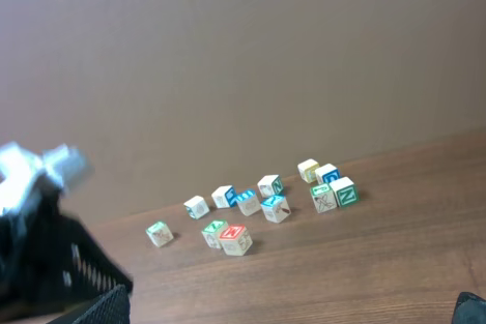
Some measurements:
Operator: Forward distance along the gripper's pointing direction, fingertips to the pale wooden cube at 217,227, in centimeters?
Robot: ~35.3 cm
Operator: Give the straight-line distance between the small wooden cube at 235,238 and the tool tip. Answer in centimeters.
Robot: ~36.7 cm
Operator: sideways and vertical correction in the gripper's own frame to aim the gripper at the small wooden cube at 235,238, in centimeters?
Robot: left by 7.7 cm; down by 18.2 cm
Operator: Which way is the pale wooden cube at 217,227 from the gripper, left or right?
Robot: left
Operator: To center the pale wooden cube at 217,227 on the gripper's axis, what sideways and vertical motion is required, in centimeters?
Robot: left by 11.2 cm; down by 19.1 cm
